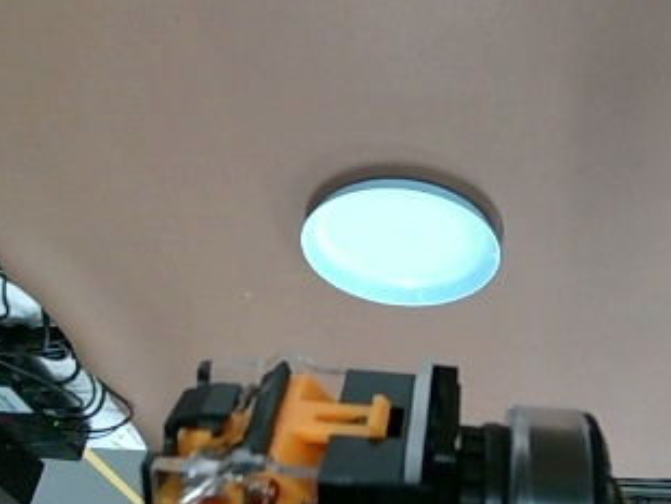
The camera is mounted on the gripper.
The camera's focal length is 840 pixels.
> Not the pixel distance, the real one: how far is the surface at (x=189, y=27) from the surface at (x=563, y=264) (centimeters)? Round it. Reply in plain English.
I get 41 cm.
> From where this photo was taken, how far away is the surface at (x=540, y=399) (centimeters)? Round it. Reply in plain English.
I'd say 104 cm.
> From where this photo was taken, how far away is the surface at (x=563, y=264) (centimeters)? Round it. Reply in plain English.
Close to 80 cm.
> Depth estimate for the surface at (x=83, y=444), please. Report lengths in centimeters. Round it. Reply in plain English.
Its depth is about 134 cm.
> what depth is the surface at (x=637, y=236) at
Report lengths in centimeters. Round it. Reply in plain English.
It's 75 cm away.
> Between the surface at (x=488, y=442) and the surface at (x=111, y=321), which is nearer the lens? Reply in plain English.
The surface at (x=488, y=442) sits closer.
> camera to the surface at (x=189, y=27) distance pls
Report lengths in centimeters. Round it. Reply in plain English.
63 cm, roughly.
